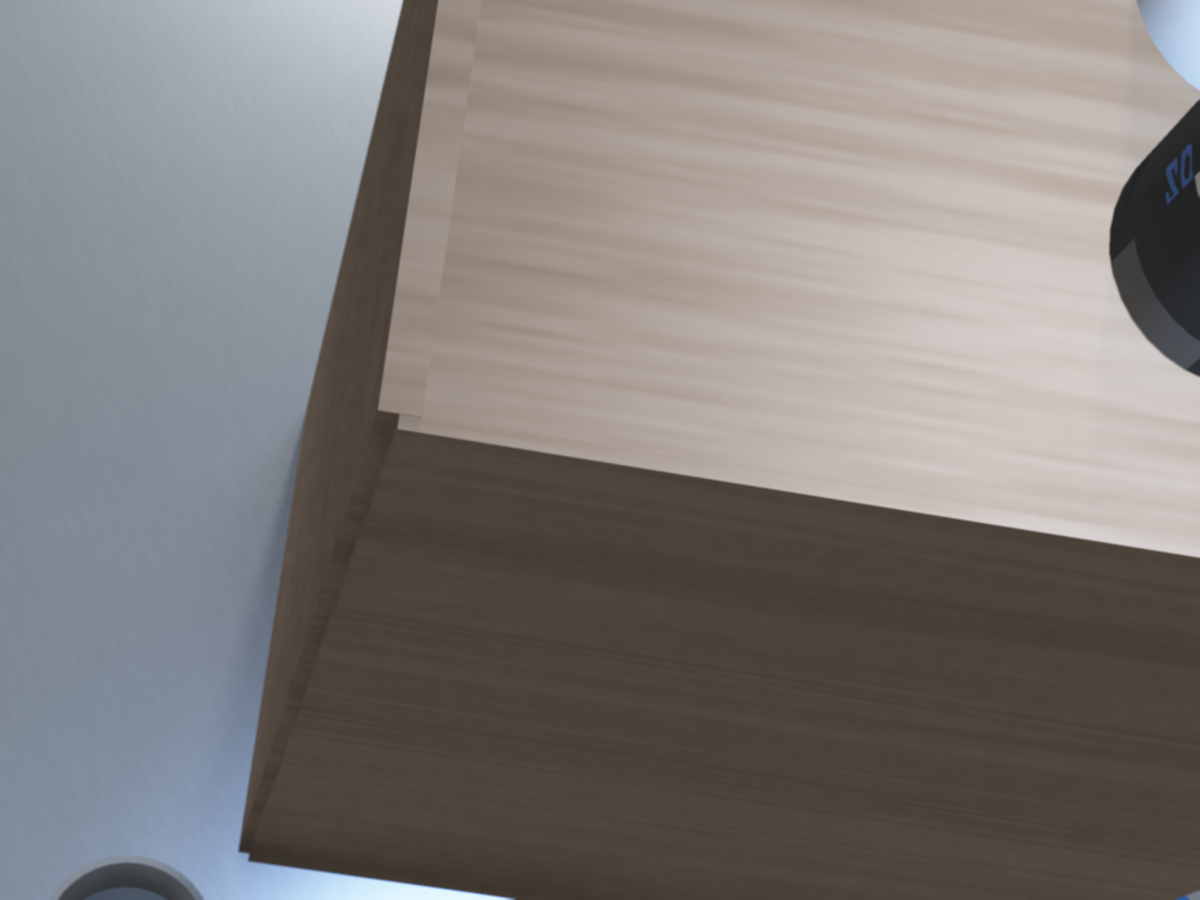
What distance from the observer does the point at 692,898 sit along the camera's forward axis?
4.404ft

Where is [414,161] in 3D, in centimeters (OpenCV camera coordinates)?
(-4.3, -6.7, 72.5)

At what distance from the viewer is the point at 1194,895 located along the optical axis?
4.794ft

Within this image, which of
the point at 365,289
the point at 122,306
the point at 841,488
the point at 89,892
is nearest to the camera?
the point at 841,488

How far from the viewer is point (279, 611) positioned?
4.405ft

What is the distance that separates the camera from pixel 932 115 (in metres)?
0.75

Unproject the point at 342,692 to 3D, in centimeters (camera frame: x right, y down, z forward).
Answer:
(-8.3, 7.8, 100.4)

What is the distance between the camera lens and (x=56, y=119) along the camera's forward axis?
147.4 cm

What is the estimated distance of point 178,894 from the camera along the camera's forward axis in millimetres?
1344

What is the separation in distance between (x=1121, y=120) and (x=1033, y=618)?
13.3cm

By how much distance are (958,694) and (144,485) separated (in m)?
0.62

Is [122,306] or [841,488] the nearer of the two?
[841,488]

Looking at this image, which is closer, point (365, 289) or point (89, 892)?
point (365, 289)

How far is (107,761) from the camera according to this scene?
140.0 centimetres

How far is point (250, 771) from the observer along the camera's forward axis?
1406 mm

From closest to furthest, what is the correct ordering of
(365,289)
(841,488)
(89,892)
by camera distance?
(841,488) < (365,289) < (89,892)

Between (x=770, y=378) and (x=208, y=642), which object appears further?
(x=208, y=642)

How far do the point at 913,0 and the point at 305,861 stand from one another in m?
0.71

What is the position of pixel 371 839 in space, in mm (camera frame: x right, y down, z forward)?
(-94, 161, 1293)

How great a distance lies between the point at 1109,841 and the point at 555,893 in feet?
1.15

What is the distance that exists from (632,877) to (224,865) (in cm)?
20.2

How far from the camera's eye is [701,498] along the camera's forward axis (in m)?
0.73

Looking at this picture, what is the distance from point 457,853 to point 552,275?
2.023 feet
